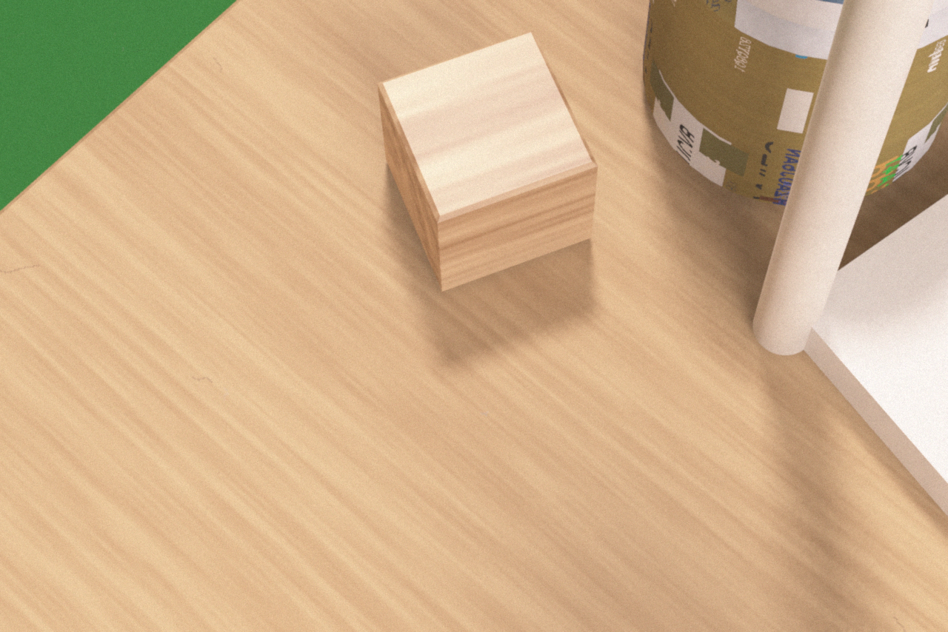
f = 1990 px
- depth from camera for the spot at pixel (934, 50)
No need to be exact. Spell it out.
- Forty-six centimetres
- What's the camera's distance to the block near (488, 159)? No need to be exact. Spell it out.
- Forty-nine centimetres
- What's the depth of the spot at pixel (114, 250) in this frame? No need to be exact. Spell it out.
- Fifty-two centimetres
